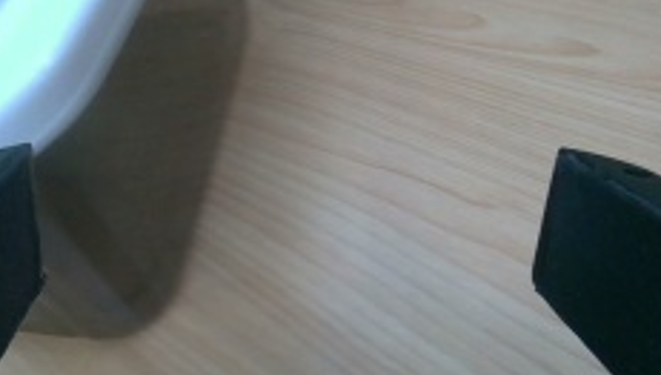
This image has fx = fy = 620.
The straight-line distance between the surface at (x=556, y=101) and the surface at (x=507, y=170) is 4 cm.
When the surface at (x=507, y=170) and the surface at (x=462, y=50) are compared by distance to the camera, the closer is the surface at (x=507, y=170).
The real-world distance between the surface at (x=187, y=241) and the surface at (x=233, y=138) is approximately 6 cm.
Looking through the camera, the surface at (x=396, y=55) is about 30 cm away.
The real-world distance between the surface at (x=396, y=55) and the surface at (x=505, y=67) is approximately 5 cm.
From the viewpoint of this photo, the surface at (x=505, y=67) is 29 cm away.
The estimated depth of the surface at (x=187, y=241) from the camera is 25 cm.
